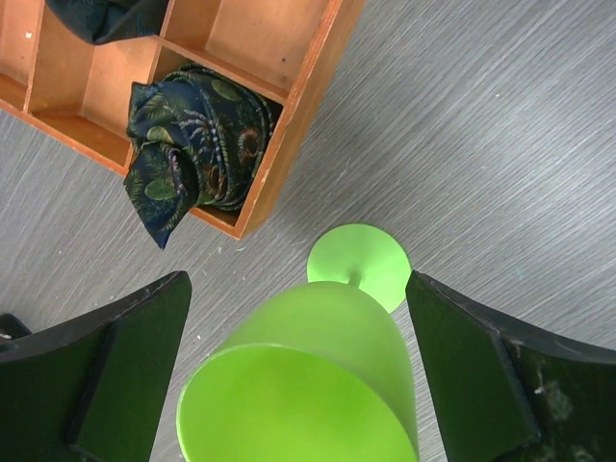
What's the depth of pixel x=25, y=289 in this frame in millimeters? Close to 371 mm.
What's the depth of pixel x=363, y=330 in this frame in millimeters? Close to 134 mm.
What's the depth of pixel x=548, y=289 in this frame in millimeters? Close to 243 mm.
What's the depth of pixel x=158, y=37 in this frame in millimeters? Close to 213 mm.
What's the depth of pixel x=124, y=353 in this frame in millimeters? Close to 96 mm.
What's the depth of pixel x=409, y=286 in this frame in millimeters? Close to 149 mm.
Could you tell me how far apart pixel x=363, y=330 and pixel x=25, y=289 really are in millimeters? Somewhere around 380 mm.
How far away does pixel x=423, y=250 sit from the point where this was shot in millimeters? Maybe 257 mm.
